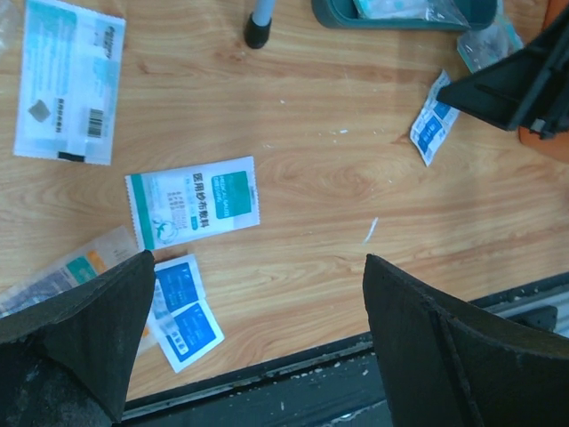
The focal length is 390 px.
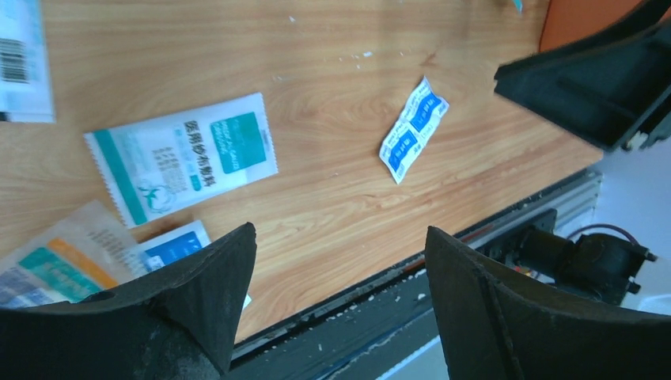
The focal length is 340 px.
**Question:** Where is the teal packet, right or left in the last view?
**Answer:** Left

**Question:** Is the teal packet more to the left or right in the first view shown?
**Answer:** Left

